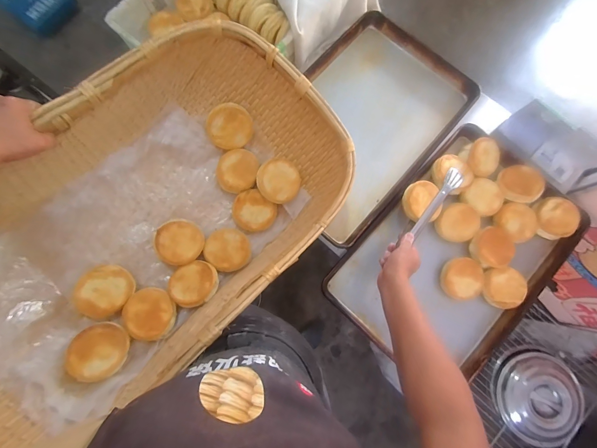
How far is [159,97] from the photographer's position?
652 millimetres

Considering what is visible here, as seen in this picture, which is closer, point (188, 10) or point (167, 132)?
point (167, 132)

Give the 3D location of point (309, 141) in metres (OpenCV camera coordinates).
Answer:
(0.025, -0.191, 0.690)

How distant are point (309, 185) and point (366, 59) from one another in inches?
17.33

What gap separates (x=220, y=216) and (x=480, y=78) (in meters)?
1.878

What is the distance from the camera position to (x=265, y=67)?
2.100 feet

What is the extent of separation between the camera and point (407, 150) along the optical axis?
0.834 metres

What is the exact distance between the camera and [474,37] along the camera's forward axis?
1.774 m

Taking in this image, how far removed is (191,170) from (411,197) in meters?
0.529

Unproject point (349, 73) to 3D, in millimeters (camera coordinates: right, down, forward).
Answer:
(144, -425, 844)

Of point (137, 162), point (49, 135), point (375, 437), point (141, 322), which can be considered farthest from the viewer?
point (375, 437)

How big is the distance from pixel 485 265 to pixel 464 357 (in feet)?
0.755

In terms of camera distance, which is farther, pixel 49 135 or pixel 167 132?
pixel 167 132

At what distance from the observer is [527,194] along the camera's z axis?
726 mm

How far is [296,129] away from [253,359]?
494 millimetres

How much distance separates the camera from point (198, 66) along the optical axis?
64.9cm

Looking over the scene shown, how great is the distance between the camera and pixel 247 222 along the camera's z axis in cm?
69.4

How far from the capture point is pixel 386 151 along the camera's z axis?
2.721ft

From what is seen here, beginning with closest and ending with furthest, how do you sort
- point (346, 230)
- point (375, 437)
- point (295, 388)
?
point (295, 388) → point (346, 230) → point (375, 437)

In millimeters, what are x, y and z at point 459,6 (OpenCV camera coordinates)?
(1032, -1396, 1920)

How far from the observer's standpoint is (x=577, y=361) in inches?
54.29

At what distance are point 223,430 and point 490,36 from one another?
2.353m

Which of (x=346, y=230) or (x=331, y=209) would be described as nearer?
(x=331, y=209)
